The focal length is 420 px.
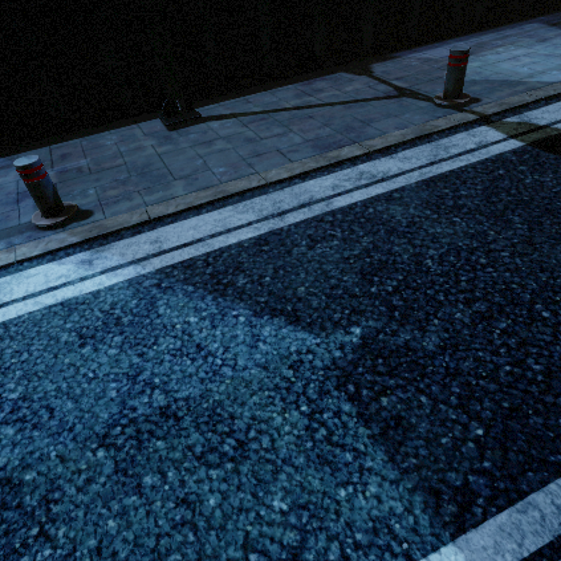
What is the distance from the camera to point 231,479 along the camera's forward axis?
2039mm

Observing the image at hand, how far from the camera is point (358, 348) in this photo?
265cm

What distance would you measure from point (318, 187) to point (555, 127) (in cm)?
279

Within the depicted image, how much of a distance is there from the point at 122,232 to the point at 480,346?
329cm

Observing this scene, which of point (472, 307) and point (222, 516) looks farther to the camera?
point (472, 307)

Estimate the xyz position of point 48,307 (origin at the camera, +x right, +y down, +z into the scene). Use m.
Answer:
(-1.82, 0.22, 3.34)

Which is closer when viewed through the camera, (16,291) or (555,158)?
(16,291)

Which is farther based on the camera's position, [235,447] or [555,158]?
[555,158]

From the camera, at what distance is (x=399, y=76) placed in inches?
276

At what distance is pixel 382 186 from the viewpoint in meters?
4.29

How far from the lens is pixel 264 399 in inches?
94.9

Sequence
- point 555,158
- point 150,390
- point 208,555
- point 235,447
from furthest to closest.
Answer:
point 555,158 → point 150,390 → point 235,447 → point 208,555

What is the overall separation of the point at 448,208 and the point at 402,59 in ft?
16.4

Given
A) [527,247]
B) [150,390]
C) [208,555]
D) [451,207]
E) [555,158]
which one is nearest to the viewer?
[208,555]

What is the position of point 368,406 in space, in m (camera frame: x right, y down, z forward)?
(0.49, 0.71, 2.30)

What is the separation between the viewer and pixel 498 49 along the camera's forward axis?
7.55 m

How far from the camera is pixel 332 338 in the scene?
274 cm

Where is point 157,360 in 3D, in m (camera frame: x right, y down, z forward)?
(-0.81, 0.54, 2.76)

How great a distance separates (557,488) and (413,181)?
3.12 m

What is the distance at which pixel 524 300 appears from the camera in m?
2.83

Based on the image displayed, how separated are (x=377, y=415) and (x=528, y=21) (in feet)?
31.5

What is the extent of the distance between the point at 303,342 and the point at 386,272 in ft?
3.07

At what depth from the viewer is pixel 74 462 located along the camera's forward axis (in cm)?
221
